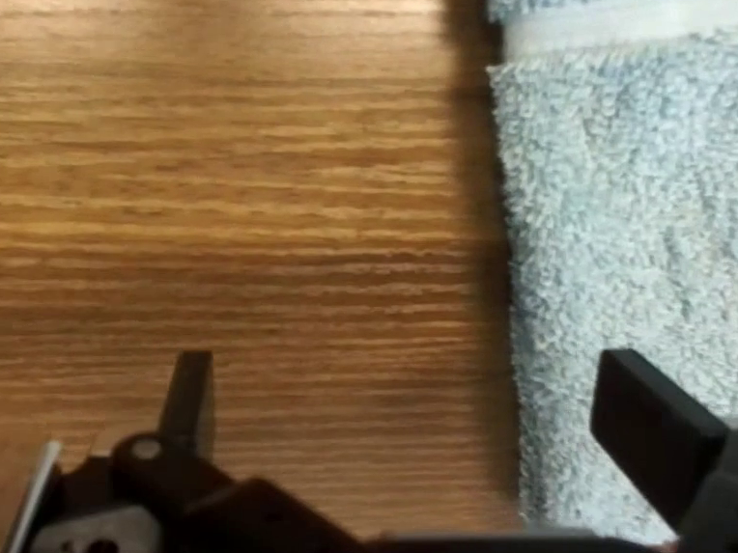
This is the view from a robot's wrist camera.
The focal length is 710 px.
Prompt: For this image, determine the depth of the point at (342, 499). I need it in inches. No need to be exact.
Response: Maybe 8 in.

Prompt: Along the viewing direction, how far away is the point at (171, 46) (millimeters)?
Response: About 167 mm from the camera.

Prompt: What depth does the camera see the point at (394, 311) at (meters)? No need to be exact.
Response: It's roughly 0.19 m from the lens.

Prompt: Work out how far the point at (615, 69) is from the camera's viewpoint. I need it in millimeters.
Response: The point at (615, 69) sits about 185 mm away.

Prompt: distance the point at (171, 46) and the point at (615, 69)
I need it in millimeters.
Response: I'd say 109 mm.

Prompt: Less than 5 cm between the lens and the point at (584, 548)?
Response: No.

